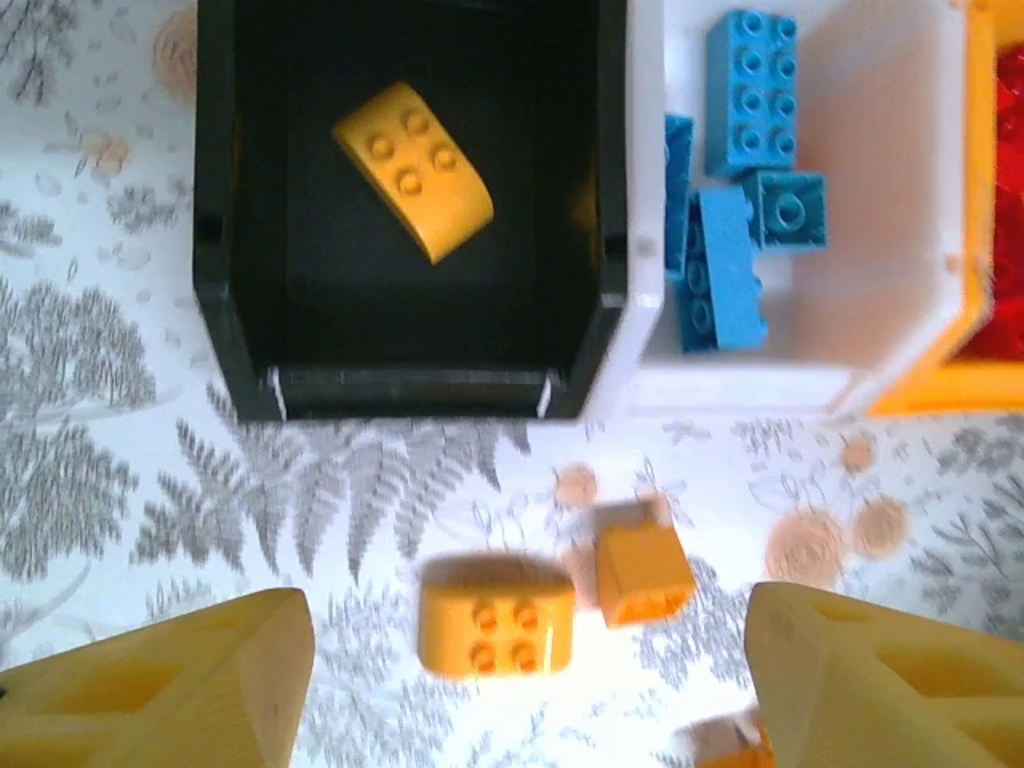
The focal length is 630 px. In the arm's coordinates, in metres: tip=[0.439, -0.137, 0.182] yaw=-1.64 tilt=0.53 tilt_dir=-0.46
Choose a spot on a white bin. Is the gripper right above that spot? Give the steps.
White bin: at (896, 240)
Where the gripper would land: (439, 483)
Gap right in the image: about 0.164 m
Gap up in the image: about 0.091 m
Image right, in the arm's axes = (cos(yaw), sin(yaw)) = (cos(-1.64), sin(-1.64)) = (-0.069, -0.998)
Image up, in the arm's axes = (-sin(yaw), cos(yaw)) = (0.998, -0.069)
Move = gap right * image right + gap up * image up = 0.164 * (-0.069, -0.998) + 0.091 * (0.998, -0.069) = (0.080, -0.170) m
Target = tip + move = (0.439, -0.137) + (0.080, -0.170) = (0.519, -0.307) m
Distance to move = sqrt(0.080^2 + (-0.170)^2) = 0.188 m
Lined up (within 0.02 m)? 0.188 >= 0.02, so no
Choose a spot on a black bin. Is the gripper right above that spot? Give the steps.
Black bin: at (224, 208)
Where the gripper would land: (439, 483)
Gap right in the image: about -0.063 m
Gap up in the image: about 0.084 m
Image right, in the arm's axes = (cos(yaw), sin(yaw)) = (cos(-1.64), sin(-1.64)) = (-0.069, -0.998)
Image up, in the arm's axes = (-sin(yaw), cos(yaw)) = (0.998, -0.069)
Move = gap right * image right + gap up * image up = -0.063 * (-0.069, -0.998) + 0.084 * (0.998, -0.069) = (0.088, 0.057) m
Target = tip + move = (0.439, -0.137) + (0.088, 0.057) = (0.527, -0.080) m
Distance to move = sqrt(0.088^2 + 0.057^2) = 0.105 m
Lined up (within 0.02 m)? 0.105 >= 0.02, so no
